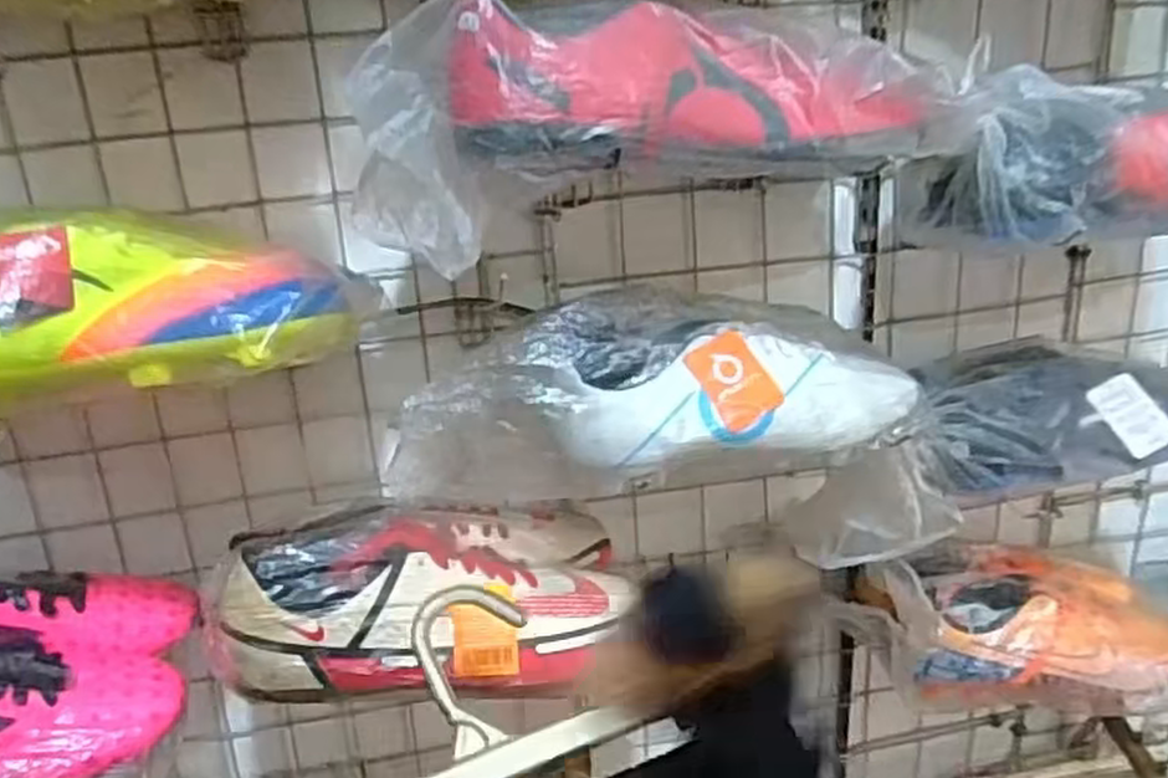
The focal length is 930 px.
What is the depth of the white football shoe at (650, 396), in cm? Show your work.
Edges: (386, 460), (918, 386)
Physical size parallel to the image plane ~ 34.9 cm
Size in the image = sqrt((918 - 386)**2 + (460 - 386)**2) = 537 px
Depth = focal length * physical size / size in the image = 930 * 34.9 / 537 = 60.4 cm
